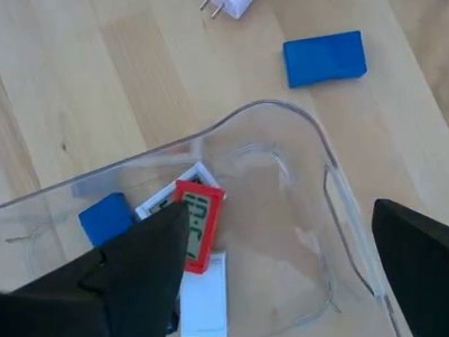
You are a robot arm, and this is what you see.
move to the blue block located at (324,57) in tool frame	Right 4.7 cm, up 2.7 cm, forward 20.3 cm.
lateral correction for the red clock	Left 4.6 cm.
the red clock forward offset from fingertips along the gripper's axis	14.0 cm.
